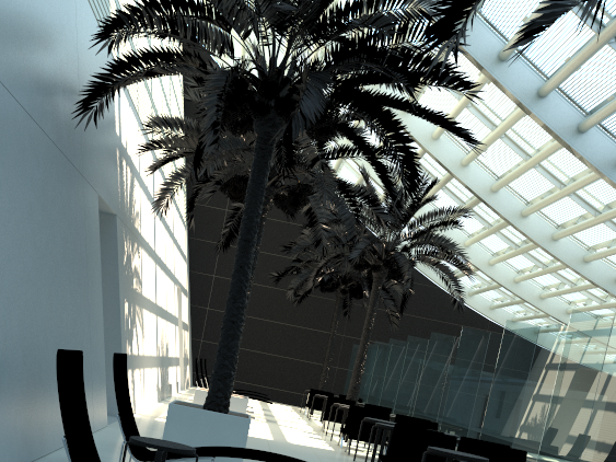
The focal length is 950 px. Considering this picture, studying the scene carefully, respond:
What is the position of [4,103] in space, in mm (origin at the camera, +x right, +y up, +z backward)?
(-2615, 1077, -8602)

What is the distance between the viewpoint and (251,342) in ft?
119

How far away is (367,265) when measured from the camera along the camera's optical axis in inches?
1022

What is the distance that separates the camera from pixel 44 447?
9.09 metres

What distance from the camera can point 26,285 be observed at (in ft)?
29.2

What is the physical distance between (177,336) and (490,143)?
11409mm

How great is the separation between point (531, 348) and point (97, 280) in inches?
251

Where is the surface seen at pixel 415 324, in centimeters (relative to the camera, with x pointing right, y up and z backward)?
(408, -350, -3680)

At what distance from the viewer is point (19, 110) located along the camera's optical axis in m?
9.15

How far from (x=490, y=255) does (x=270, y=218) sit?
958 cm

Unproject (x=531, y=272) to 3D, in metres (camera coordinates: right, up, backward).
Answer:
(6.56, -1.25, -29.15)

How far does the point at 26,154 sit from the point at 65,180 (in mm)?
1966

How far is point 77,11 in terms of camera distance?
12978 millimetres

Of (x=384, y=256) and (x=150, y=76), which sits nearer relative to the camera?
(x=150, y=76)

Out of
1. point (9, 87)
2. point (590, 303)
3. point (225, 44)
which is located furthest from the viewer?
point (590, 303)

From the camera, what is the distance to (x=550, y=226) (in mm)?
24560

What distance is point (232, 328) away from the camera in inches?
465

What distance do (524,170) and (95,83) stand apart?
12533 millimetres

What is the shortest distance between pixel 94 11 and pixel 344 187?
5.27 metres

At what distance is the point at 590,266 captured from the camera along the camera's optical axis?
24504 mm

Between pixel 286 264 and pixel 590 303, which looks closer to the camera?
pixel 590 303

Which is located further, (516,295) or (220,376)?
(516,295)

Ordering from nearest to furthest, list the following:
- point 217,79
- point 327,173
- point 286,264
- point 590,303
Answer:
point 217,79 → point 327,173 → point 590,303 → point 286,264
